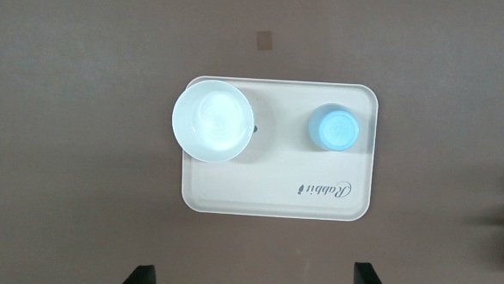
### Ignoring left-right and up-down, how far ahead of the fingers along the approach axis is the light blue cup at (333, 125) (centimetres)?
~28.7 centimetres

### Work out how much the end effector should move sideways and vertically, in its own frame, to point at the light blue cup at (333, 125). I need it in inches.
3.3 inches to the right, 2.4 inches up

